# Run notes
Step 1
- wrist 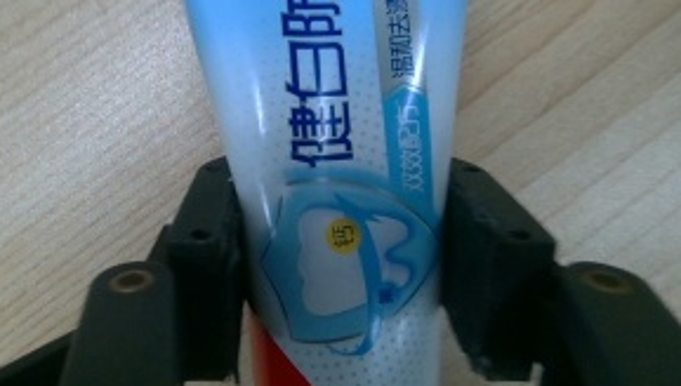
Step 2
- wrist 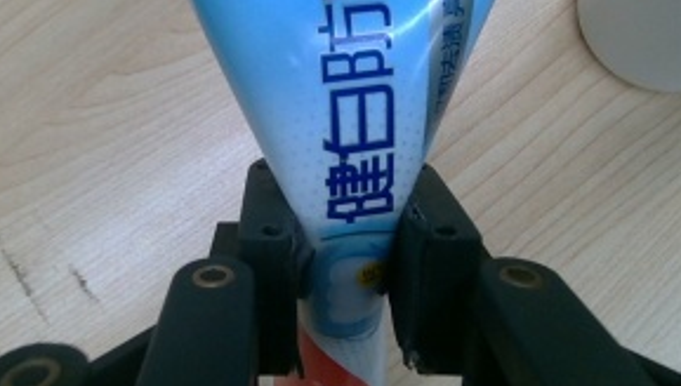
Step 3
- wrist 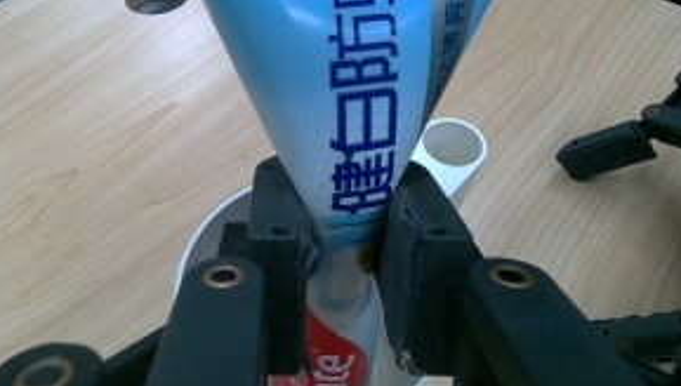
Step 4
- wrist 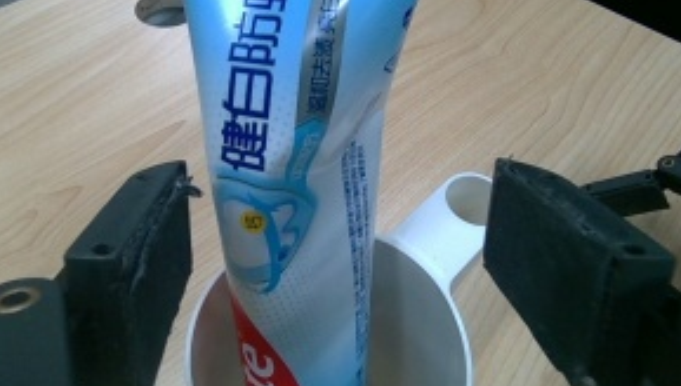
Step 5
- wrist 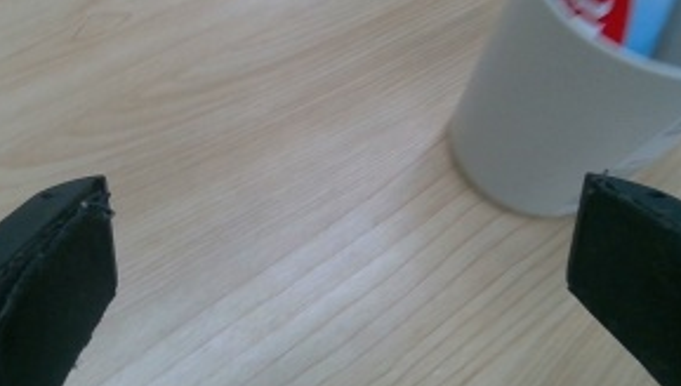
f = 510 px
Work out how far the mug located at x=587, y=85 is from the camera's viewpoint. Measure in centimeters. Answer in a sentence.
The picture puts the mug located at x=587, y=85 at a depth of 15.3cm.
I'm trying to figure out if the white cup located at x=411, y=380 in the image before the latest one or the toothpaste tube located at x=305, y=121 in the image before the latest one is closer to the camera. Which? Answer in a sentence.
Between the white cup located at x=411, y=380 in the image before the latest one and the toothpaste tube located at x=305, y=121 in the image before the latest one, the one that comes first in depth is the toothpaste tube.
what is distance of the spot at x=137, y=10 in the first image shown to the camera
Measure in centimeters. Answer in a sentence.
The spot at x=137, y=10 in the first image shown lies at roughly 9.8cm from the camera.
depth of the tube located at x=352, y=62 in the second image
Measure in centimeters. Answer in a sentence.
The camera's distance to the tube located at x=352, y=62 in the second image comes out to 7.0cm.
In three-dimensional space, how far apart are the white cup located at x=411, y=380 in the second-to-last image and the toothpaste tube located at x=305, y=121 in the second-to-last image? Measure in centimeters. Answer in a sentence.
The real-world distance between the white cup located at x=411, y=380 in the second-to-last image and the toothpaste tube located at x=305, y=121 in the second-to-last image is approximately 12.3cm.
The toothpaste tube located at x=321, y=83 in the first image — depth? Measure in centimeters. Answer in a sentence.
The camera sees the toothpaste tube located at x=321, y=83 in the first image at a depth of 8.5cm.
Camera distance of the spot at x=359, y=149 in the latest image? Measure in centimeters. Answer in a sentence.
The camera is separated from the spot at x=359, y=149 in the latest image by 23.0cm.
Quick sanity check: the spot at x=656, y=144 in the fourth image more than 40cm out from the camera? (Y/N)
N
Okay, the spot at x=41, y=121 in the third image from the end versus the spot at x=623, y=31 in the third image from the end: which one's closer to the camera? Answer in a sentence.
When the spot at x=41, y=121 in the third image from the end and the spot at x=623, y=31 in the third image from the end are compared by distance to the camera, the closer is the spot at x=41, y=121 in the third image from the end.
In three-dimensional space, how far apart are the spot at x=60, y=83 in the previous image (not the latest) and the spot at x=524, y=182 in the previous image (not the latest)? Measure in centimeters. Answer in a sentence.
The actual distance between the spot at x=60, y=83 in the previous image (not the latest) and the spot at x=524, y=182 in the previous image (not the latest) is close to 31.4cm.
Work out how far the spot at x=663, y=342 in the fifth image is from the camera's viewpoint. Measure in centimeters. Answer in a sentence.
The estimated depth of the spot at x=663, y=342 in the fifth image from the camera is 8.1cm.
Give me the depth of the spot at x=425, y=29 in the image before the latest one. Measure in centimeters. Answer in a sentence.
The camera's distance to the spot at x=425, y=29 in the image before the latest one comes out to 37.9cm.
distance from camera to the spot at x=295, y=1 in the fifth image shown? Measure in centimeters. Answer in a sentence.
Looking through the camera, the spot at x=295, y=1 in the fifth image shown is about 26.5cm away.
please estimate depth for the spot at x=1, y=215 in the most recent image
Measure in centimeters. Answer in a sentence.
The spot at x=1, y=215 in the most recent image sits 19.4cm from the camera.
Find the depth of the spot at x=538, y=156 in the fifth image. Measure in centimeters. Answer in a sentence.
The spot at x=538, y=156 in the fifth image has a depth from the camera of 18.9cm.
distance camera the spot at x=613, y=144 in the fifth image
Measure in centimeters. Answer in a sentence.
From the lens, the spot at x=613, y=144 in the fifth image is about 16.9cm away.
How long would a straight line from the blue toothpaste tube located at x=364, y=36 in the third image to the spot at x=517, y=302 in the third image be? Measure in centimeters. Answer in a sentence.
The real-world distance between the blue toothpaste tube located at x=364, y=36 in the third image and the spot at x=517, y=302 in the third image is approximately 4.1cm.
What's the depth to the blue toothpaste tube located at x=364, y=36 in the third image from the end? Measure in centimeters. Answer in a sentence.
The blue toothpaste tube located at x=364, y=36 in the third image from the end lies at roughly 6.9cm from the camera.
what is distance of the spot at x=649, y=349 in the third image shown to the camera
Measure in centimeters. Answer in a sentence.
Looking through the camera, the spot at x=649, y=349 in the third image shown is about 21.6cm away.
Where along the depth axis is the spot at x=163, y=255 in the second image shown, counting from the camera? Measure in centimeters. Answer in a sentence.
The camera depth at the spot at x=163, y=255 in the second image shown is 20.5cm.
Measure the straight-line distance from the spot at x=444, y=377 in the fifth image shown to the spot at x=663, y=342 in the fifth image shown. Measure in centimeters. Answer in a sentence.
distance from the spot at x=444, y=377 in the fifth image shown to the spot at x=663, y=342 in the fifth image shown is roughly 11.8cm
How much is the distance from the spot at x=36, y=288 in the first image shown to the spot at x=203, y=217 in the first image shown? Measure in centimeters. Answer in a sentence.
Taking depth into account, the spot at x=36, y=288 in the first image shown and the spot at x=203, y=217 in the first image shown are 6.7cm apart.
